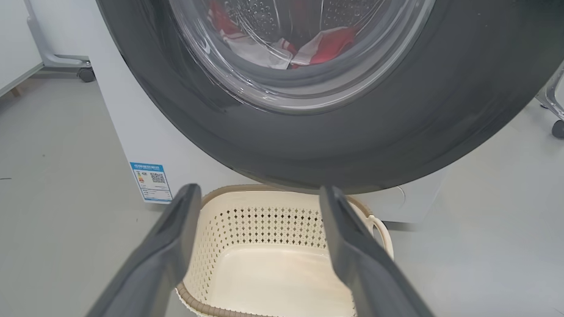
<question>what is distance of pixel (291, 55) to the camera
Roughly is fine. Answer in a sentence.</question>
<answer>From where the picture was taken, pixel (291, 55) is about 41 cm away.</answer>
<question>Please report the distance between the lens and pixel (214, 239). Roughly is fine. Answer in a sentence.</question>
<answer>The distance from the camera to pixel (214, 239) is 48 cm.</answer>
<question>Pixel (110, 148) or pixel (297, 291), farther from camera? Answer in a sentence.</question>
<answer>In this photo, of pixel (110, 148) and pixel (297, 291), the more distant one is pixel (110, 148).</answer>
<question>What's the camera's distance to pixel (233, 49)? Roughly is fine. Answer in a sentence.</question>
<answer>The distance from the camera to pixel (233, 49) comes out to 39 cm.</answer>
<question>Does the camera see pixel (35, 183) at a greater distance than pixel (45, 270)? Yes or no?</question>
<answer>Yes.</answer>
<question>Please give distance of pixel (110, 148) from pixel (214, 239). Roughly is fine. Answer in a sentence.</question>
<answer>A straight line from pixel (110, 148) to pixel (214, 239) would be 42 cm long.</answer>
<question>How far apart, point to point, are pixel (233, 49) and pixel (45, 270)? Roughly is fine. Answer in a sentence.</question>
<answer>The Euclidean distance from pixel (233, 49) to pixel (45, 270) measures 48 cm.</answer>
